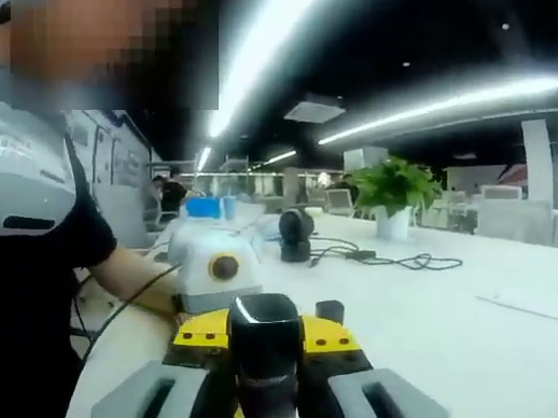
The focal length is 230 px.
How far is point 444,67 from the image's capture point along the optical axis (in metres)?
2.020

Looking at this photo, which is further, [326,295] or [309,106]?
[309,106]

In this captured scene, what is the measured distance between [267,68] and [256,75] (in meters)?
0.257

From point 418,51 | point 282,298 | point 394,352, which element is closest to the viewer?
point 282,298

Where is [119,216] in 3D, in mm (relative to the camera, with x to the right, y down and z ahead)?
(-982, 47, 1153)

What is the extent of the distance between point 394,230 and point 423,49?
263.3cm

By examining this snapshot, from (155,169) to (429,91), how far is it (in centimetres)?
557.0

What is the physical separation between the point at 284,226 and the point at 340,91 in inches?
136.29

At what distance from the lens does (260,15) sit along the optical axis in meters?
1.703

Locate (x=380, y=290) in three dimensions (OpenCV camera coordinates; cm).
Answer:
(19.5, 15.6, 38.6)

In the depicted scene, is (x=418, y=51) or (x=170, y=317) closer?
(x=170, y=317)

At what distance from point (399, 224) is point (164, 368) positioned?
885 mm

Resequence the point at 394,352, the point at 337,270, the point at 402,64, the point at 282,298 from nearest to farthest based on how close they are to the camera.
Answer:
the point at 282,298, the point at 394,352, the point at 337,270, the point at 402,64

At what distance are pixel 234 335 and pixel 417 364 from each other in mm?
225

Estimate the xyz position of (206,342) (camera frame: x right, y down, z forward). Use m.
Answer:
(-0.028, 0.051, 0.073)

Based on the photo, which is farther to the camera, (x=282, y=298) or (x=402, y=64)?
(x=402, y=64)

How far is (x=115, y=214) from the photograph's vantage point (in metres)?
1.120

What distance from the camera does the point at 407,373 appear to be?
0.163m

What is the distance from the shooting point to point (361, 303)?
344mm

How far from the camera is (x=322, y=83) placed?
311.8 cm

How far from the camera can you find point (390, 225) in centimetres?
79.7

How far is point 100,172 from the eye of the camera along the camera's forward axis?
7.671 ft

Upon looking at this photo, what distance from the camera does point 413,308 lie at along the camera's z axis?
0.978 feet
